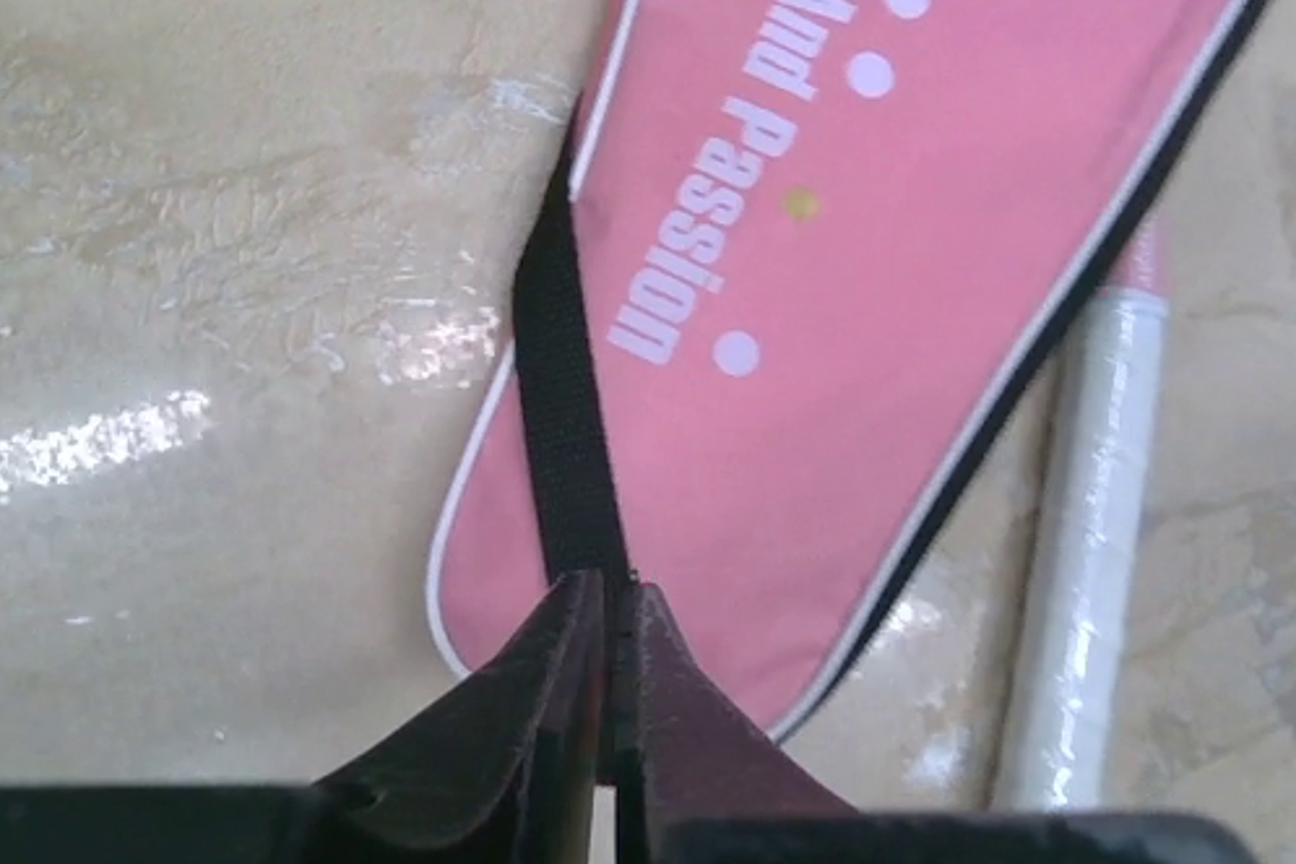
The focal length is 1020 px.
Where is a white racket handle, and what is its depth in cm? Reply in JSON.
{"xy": [1070, 654], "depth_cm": 27.3}
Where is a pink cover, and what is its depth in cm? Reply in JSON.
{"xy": [914, 37], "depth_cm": 25.2}
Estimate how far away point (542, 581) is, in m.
0.234
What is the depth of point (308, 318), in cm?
24.8
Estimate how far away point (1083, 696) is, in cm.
27.1
